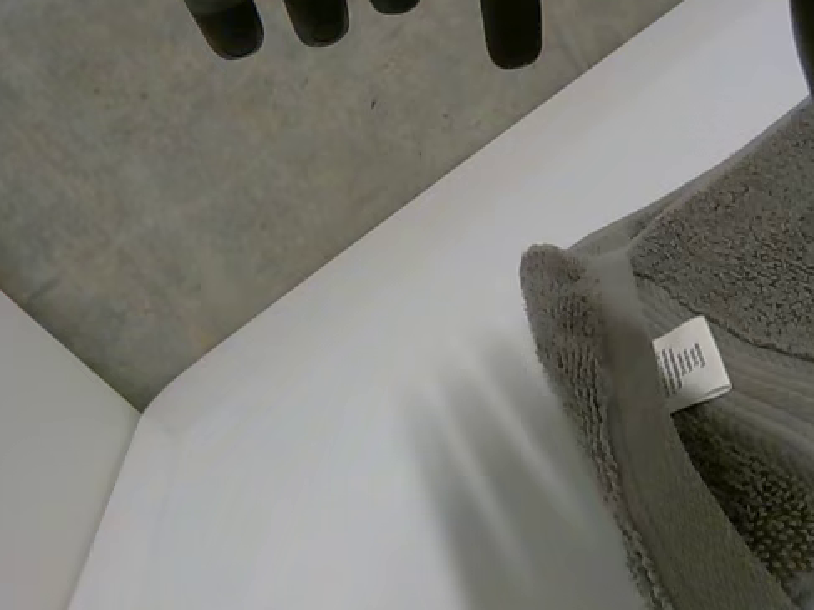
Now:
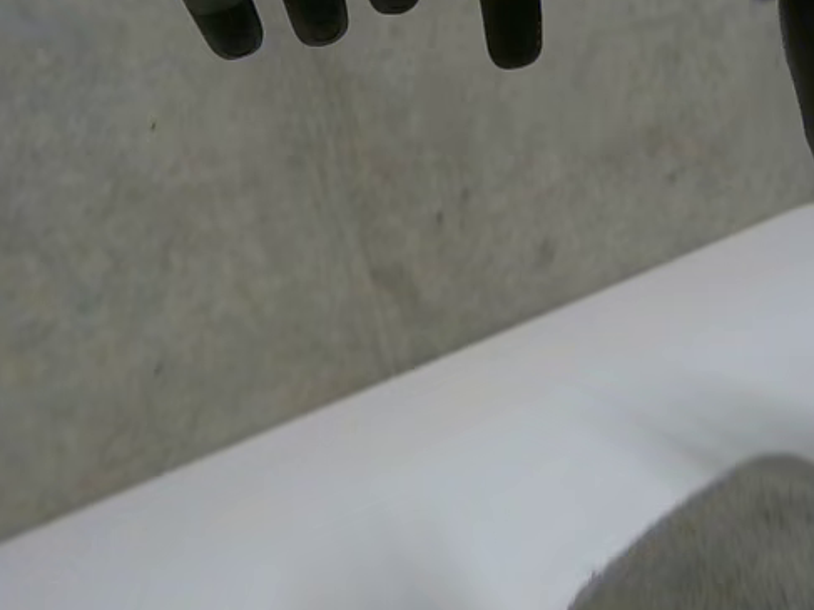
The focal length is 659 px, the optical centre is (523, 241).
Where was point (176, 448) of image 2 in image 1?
[411, 177]
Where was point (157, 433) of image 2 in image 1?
[392, 166]
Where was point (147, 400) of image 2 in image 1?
[374, 135]
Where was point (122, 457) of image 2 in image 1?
[369, 193]
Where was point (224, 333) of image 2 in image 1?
[421, 55]
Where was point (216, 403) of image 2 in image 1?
[433, 127]
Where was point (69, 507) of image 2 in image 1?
[341, 245]
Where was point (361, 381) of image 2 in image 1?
[558, 81]
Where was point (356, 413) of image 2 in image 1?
[568, 100]
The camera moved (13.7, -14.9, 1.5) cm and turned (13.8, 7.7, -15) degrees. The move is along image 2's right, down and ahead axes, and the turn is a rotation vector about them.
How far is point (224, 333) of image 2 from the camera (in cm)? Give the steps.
Same point in image 1: (421, 55)
Lens distortion: small
With the camera's turn undone = (421, 55) rotated by (-13.8, -7.7, 15) degrees = (366, 183)
Shift in y = 183 - 333 = -150 px
Pixels from centre = 183 - 241 = -58 px
Depth = (focal length * move down - pixels from centre * move ahead) / shift = (659 * (-14.9) - (-58) * 1.5) / (-150) = (-9819.1 - (-87)) / (-150) = -9732.1 / (-150) = 64.9 cm
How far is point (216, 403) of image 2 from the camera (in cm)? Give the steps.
Same point in image 1: (433, 127)
Lens distortion: small
With the camera's turn undone = (433, 127) rotated by (-13.8, -7.7, 15) degrees = (356, 253)
Shift in y = 253 - 403 = -150 px
Pixels from centre = 253 - 241 = 12 px
Depth = (focal length * move down - pixels from centre * move ahead) / shift = (659 * (-14.9) - 12 * 1.5) / (-150) = (-9819.1 - 18) / (-150) = -9837.1 / (-150) = 65.6 cm
